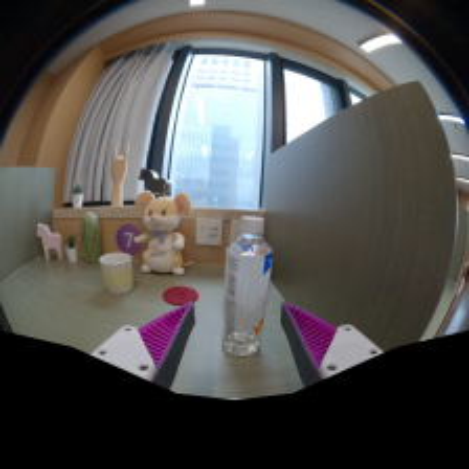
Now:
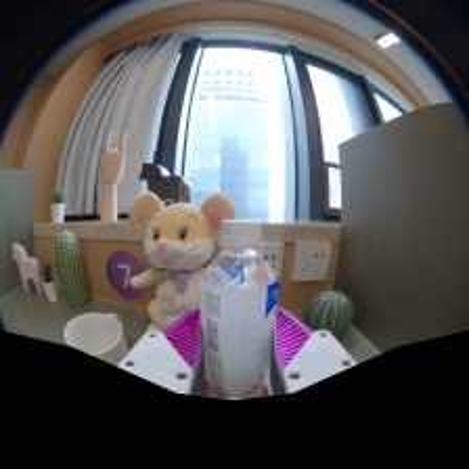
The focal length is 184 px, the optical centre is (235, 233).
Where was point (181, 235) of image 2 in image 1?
[163, 213]
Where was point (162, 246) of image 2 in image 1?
[153, 218]
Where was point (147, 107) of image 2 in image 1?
[142, 117]
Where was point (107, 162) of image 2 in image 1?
[116, 166]
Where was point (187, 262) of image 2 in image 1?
[165, 227]
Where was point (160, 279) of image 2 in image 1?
[151, 237]
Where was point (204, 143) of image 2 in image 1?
[187, 144]
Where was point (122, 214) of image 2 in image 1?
[126, 201]
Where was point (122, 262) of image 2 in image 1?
[127, 231]
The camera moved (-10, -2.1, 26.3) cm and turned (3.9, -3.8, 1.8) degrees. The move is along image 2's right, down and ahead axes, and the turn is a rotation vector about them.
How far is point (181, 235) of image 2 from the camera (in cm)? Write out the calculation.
In image 1: (163, 213)
Lens distortion: small
With the camera's turn undone = (163, 213) rotated by (-3.9, 3.8, -1.8) degrees = (177, 228)
Parallax in y = 228 − 235 = -7 px, too small to triangulate
Depth ≈ 26.5 cm
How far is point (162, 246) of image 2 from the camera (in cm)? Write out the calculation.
In image 1: (153, 218)
Lens distortion: too large to triangulate
Depth ≈ 24.6 cm
